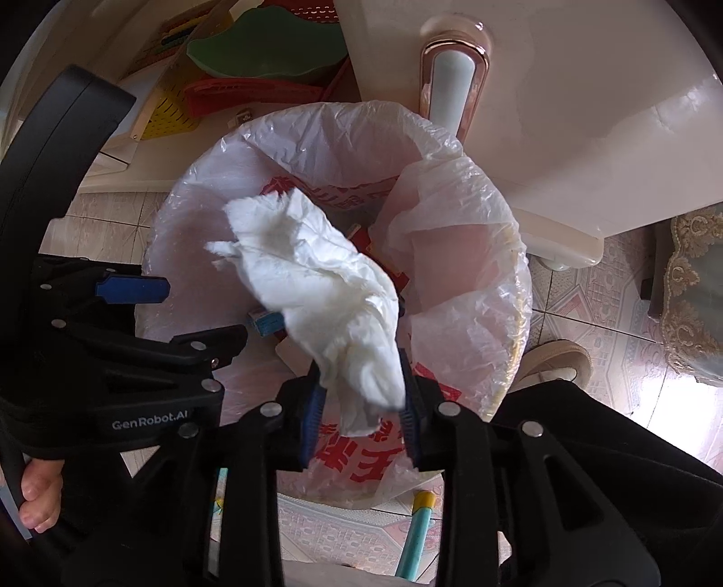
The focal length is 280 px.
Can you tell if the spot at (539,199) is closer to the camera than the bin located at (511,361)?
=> No.
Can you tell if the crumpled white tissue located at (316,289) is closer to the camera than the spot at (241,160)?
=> Yes.
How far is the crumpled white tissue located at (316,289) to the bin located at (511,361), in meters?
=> ~0.102 m.
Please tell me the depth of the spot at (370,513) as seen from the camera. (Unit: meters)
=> ~0.386 m.
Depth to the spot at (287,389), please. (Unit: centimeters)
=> ~9.2 cm.
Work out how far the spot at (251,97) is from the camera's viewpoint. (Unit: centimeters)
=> ~28.5 cm.
